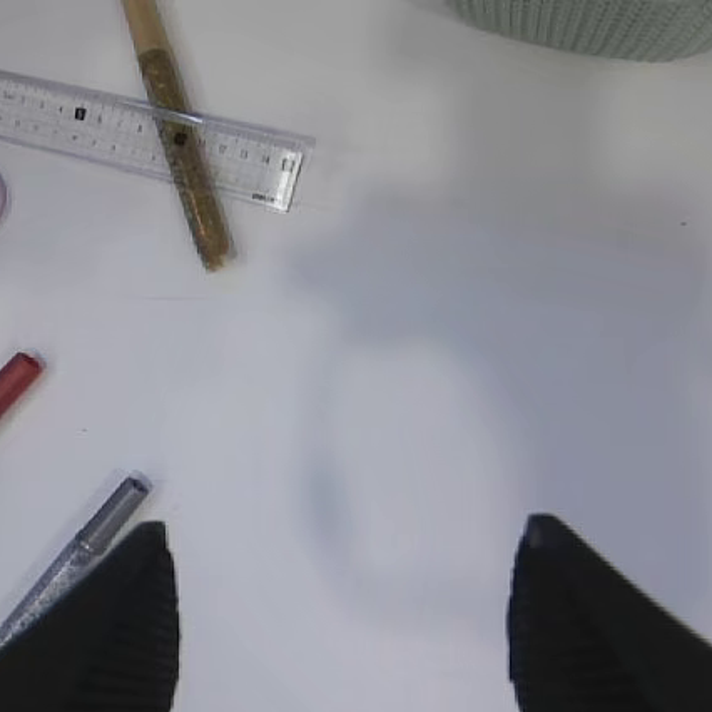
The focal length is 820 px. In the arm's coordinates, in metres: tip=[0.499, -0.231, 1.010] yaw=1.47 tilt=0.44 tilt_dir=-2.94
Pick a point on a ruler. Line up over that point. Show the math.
Ruler: at (254, 162)
Spot straight below the gripper: (403, 427)
Gap right in the image: about -0.061 m
Gap up in the image: about 0.110 m
Image right, in the arm's axes = (cos(yaw), sin(yaw)) = (cos(1.47), sin(1.47)) = (0.101, 0.995)
Image up, in the arm's axes = (-sin(yaw), cos(yaw)) = (-0.995, 0.101)
Move = gap right * image right + gap up * image up = -0.061 * (0.101, 0.995) + 0.110 * (-0.995, 0.101) = (-0.116, -0.050) m
New position = tip + move = (0.499, -0.231) + (-0.116, -0.050) = (0.383, -0.281) m
Distance to move = sqrt((-0.116)^2 + (-0.050)^2) = 0.126 m
Lined up before the move (within 0.02 m)? 0.126 >= 0.02, so no
